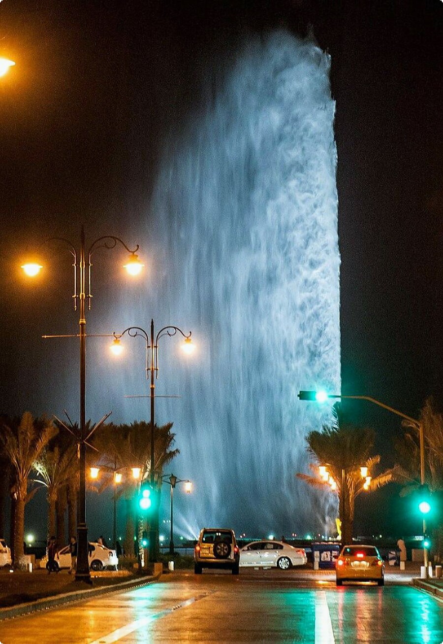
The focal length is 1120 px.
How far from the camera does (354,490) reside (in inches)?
2574

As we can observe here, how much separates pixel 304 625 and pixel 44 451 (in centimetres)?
4756

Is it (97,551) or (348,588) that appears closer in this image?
(348,588)

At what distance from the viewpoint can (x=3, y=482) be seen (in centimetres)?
6825

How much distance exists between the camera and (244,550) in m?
53.8

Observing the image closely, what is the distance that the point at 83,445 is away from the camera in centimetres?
3042

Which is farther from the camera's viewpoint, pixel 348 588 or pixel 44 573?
pixel 44 573

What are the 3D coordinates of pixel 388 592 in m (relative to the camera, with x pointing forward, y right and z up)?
(32.47, 4.83, -7.82)

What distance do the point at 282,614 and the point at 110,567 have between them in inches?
1275

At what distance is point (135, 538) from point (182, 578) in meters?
24.9

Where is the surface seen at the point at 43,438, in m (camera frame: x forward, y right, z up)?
(61.50, -9.77, -6.38)

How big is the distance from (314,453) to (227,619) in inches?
1858

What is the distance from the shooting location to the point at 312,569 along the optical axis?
56781 millimetres

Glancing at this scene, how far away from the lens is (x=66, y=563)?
5531 cm

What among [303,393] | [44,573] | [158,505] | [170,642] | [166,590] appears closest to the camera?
[170,642]

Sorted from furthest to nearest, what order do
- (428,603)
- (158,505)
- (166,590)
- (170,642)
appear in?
1. (158,505)
2. (166,590)
3. (428,603)
4. (170,642)

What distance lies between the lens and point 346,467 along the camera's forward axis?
64.9 metres

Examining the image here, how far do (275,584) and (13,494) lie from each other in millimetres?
27732

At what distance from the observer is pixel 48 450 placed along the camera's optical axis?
68188 mm

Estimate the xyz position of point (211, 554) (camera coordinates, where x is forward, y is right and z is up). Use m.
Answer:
(43.81, -0.39, -9.07)

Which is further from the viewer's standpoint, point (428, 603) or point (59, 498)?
point (59, 498)

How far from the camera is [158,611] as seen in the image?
22.2 meters

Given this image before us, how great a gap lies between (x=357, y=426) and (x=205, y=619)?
47.3 meters
